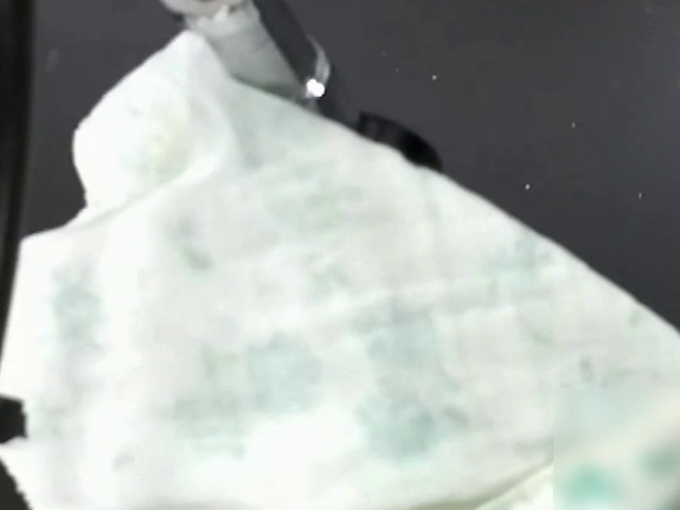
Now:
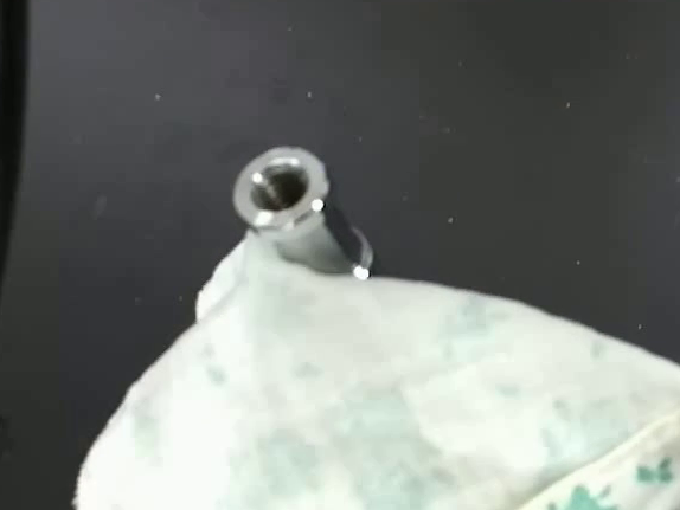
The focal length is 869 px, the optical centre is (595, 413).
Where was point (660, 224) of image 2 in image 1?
[662, 82]
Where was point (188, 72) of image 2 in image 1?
out of view
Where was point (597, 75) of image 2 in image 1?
out of view
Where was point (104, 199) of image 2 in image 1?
[56, 53]
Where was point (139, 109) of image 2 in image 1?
out of view
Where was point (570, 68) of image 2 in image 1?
out of view
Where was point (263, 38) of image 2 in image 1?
out of view
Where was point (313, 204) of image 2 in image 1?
out of view
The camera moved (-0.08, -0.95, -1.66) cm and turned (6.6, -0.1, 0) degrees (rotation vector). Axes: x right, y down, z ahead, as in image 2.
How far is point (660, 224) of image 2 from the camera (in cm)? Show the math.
In image 1: (662, 82)
Lens distortion: small
Corrected for the turn = (662, 82) rotated by (-6.6, 0.1, 0) degrees = (661, 192)
Disparity in y = 192 - 224 = -32 px
Pixels from centre = 192 - 413 = -221 px
Depth = (focal length × move down - pixels from centre × move ahead) / disparity = (869 × (-0.95) - (-221) × (-1.66)) / (-32) = (-825.55 - 366.86) / (-32) = -1192.41 / (-32) = 37.3 cm
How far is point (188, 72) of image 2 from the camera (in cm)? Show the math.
In image 1: out of view, so can't triangulate
Depth ≈ 37.4 cm
